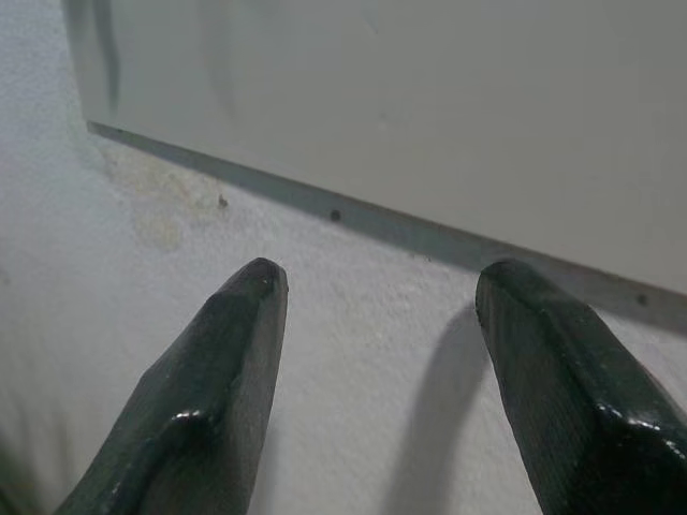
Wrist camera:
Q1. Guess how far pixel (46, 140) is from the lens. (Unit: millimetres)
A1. 267 mm

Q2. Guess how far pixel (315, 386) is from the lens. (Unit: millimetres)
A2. 176 mm

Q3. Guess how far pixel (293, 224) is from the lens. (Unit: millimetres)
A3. 156 mm

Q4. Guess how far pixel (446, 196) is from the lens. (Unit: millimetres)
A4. 113 mm

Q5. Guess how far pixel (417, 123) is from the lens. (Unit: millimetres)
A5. 112 mm

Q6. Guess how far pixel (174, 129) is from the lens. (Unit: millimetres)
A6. 182 mm

